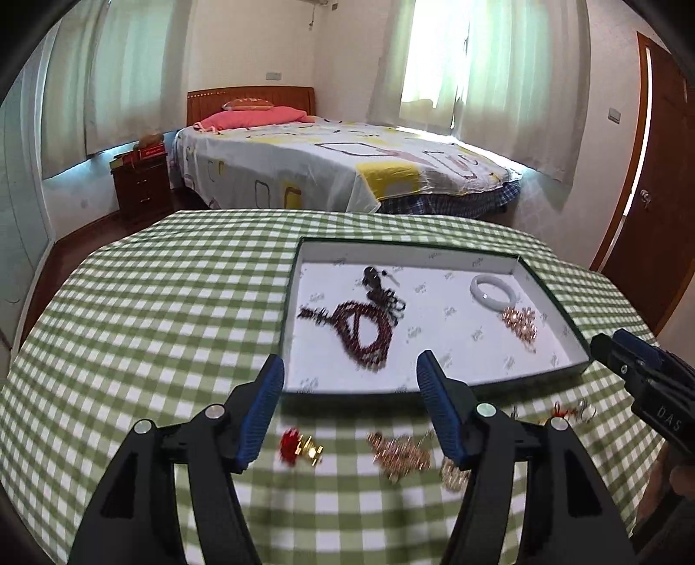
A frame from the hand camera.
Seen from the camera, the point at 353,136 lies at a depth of 105.6 centimetres.
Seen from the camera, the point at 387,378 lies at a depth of 21.7 centimetres.
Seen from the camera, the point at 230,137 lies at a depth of 105.7 centimetres.
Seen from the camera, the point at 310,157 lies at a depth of 60.9 centimetres.
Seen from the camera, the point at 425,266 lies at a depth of 35.5 centimetres.
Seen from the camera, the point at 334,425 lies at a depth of 18.1 centimetres.
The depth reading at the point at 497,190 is 119.2 centimetres.
